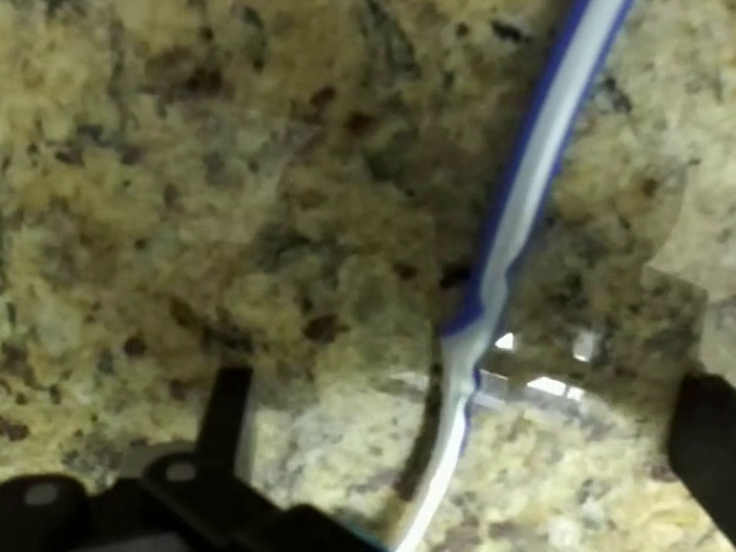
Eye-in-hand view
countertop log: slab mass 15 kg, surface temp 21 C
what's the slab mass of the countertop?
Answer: The slab mass is 15 kg.
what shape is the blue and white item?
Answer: It's long and thin, with a slight curve and a narrow wavy neck.
Estimate, in the real 3D scene, the distance from the surface at column 170, row 361 to the toothbrush near column 550, row 125.
Answer: I get 3.4 inches.
What distance is the toothbrush near column 550, row 125 from the camera at?
Answer: The camera is 5.5 inches from the toothbrush near column 550, row 125.
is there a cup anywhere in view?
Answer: no, no cup
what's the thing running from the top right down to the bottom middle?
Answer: a toothbrush, by its handle
